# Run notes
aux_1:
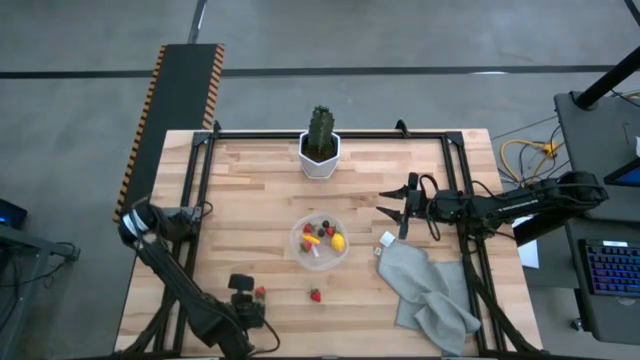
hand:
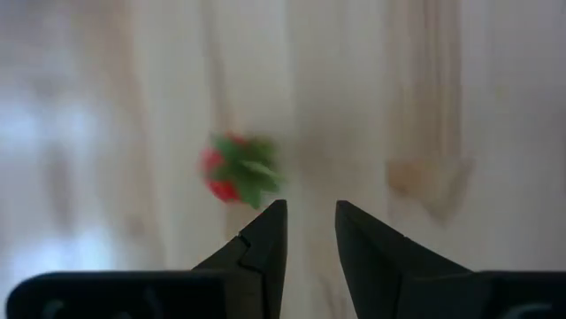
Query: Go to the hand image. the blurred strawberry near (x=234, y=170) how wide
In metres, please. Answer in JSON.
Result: {"answer_m": 0.056}
